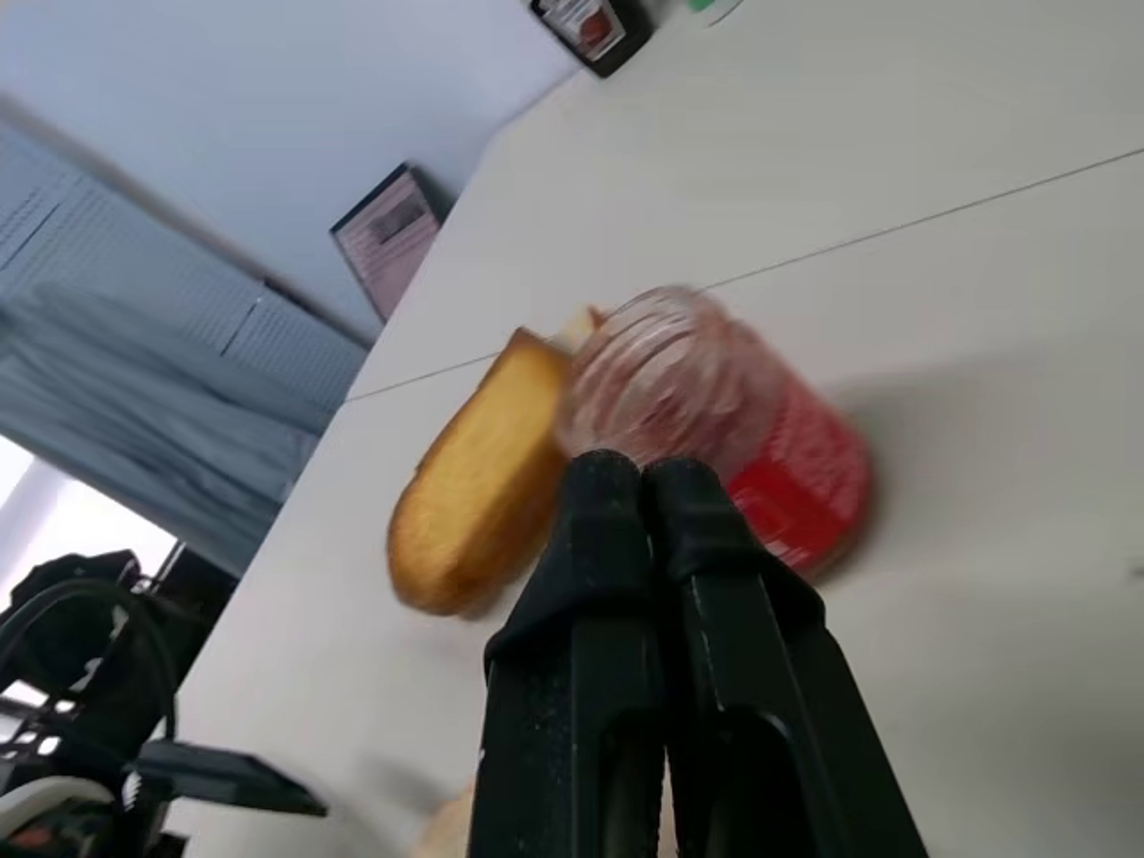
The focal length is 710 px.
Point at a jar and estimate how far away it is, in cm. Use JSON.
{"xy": [672, 379], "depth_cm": 17.7}
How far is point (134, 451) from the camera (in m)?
1.322
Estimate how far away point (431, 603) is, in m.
0.324
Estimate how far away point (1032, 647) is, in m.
0.155
